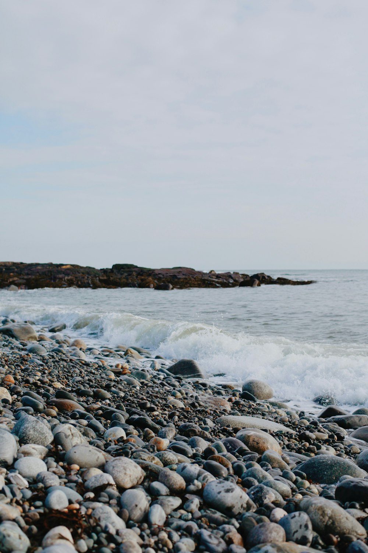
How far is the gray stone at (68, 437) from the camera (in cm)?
310.9
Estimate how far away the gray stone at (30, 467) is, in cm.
254.1
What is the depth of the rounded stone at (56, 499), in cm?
223.5
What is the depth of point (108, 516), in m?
2.209
